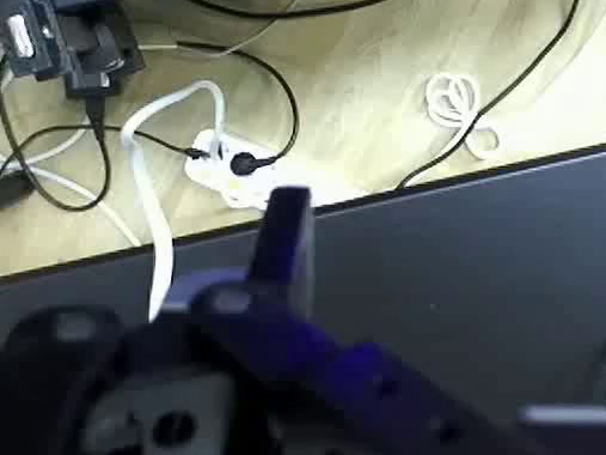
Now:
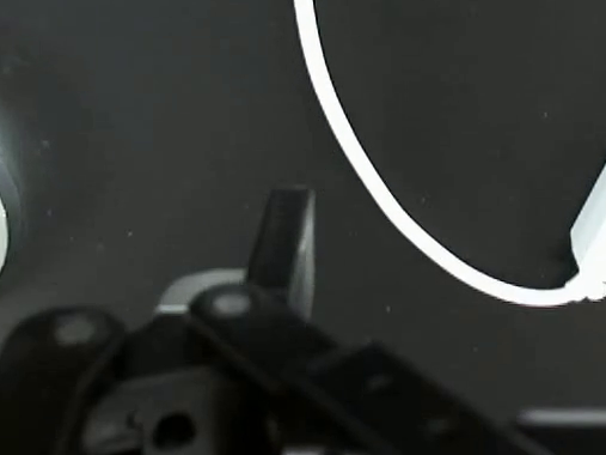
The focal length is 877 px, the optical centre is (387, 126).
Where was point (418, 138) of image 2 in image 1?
out of view
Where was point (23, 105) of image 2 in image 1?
out of view
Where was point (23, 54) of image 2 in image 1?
out of view
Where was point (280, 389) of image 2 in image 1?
on the gripper
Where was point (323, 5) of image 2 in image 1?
out of view
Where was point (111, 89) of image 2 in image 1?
out of view
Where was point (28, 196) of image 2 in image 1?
out of view
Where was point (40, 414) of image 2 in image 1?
on the gripper
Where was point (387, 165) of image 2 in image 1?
out of view
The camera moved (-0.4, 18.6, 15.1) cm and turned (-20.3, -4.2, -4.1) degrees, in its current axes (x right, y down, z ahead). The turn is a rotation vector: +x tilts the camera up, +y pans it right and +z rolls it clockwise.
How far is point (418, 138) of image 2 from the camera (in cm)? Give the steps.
In image 1: out of view, so can't triangulate
Depth by eye ~ 47.9 cm
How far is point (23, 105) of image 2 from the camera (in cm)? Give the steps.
In image 1: out of view, so can't triangulate
Depth by eye ~ 48.0 cm
